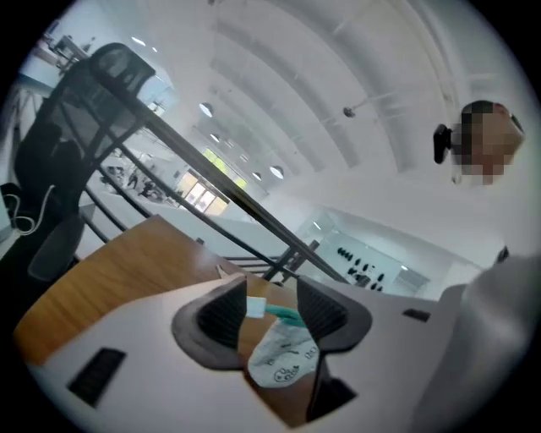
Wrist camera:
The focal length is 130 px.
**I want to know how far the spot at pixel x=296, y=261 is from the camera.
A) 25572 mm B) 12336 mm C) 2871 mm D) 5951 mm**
C)

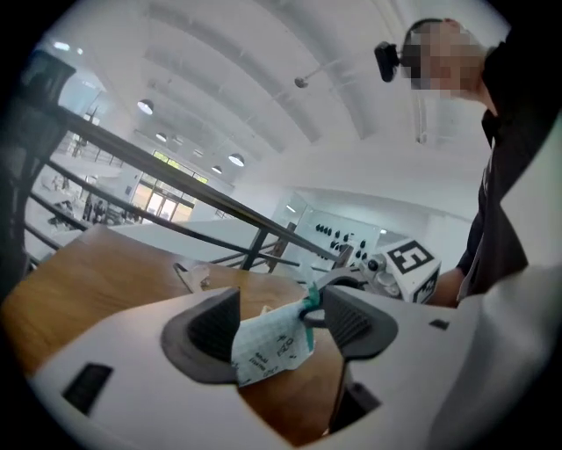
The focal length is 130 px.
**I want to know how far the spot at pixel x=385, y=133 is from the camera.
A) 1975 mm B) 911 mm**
A)

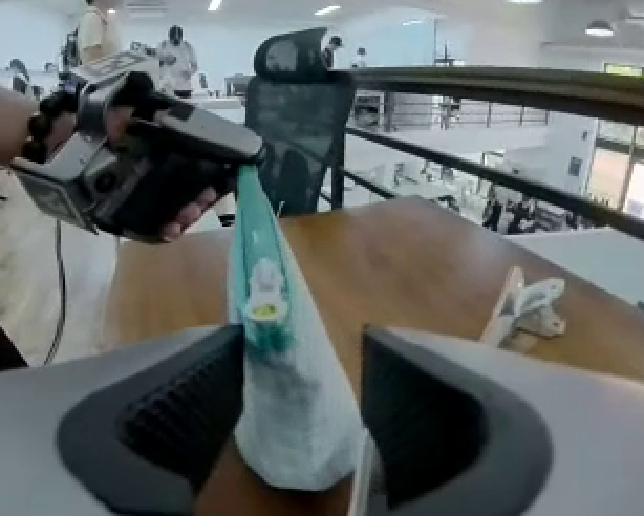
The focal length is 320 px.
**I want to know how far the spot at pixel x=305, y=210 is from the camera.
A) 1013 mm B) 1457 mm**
A)

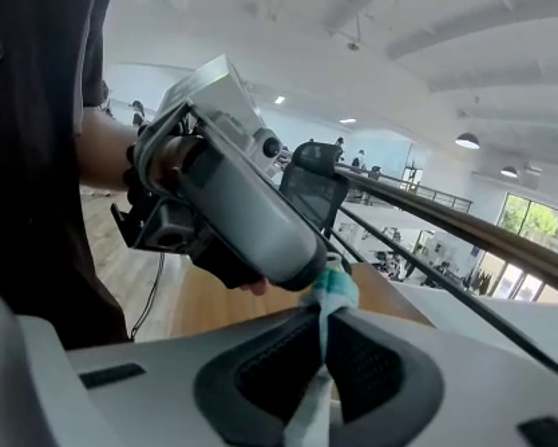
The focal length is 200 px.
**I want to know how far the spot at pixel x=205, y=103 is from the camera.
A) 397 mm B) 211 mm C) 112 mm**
C)

